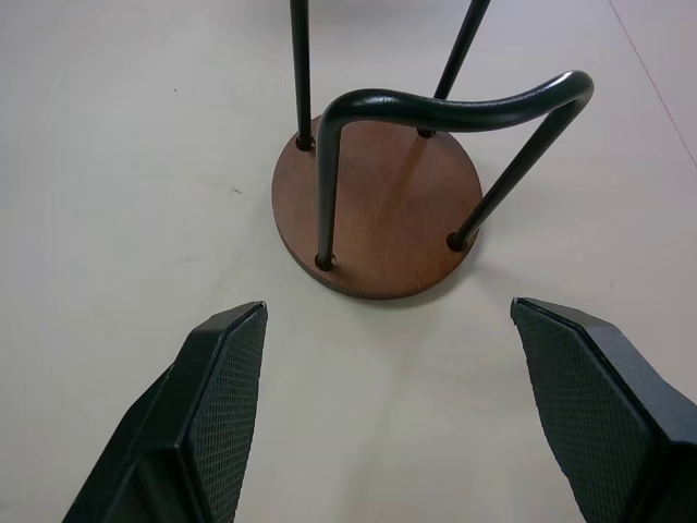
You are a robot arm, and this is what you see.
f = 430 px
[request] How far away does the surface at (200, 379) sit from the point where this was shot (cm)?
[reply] 6.7 cm.
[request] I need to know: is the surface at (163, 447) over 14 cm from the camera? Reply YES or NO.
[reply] NO.
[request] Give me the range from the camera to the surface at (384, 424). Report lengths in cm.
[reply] 17.3 cm.
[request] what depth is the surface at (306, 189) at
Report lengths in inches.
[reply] 8.1 in.
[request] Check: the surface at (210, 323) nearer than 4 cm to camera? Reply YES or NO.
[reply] NO.
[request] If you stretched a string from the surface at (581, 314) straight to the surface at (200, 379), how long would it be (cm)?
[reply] 7.2 cm.
